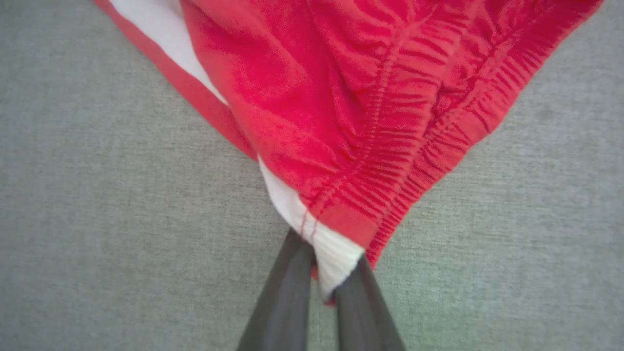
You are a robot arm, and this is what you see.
How far away does point <56, 188> sit from the point where this was shot in inches? Tell me briefly. Close to 4.4 inches.
Kindly provide the distance between point <56, 188> and point <239, 244>. (Unit: inches) Tell me briefly. 3.8 inches
Point <170, 301> and point <481, 298>: distance in inches? Tell me briefly. Straight line: 5.1 inches.
Work out how far point <266, 163> is from the camera's viewpoint. (Unit: inches) Tell me briefly. 3.6 inches or so.
What's the depth to point <481, 298> in inches? Tell me briefly. Around 3.6 inches.
What's the depth to point <239, 244> in inches? Tell me briefly. Roughly 4.0 inches.
Depth of point <178, 107> from the viewer in inches? Tell me briefly. Close to 4.3 inches.
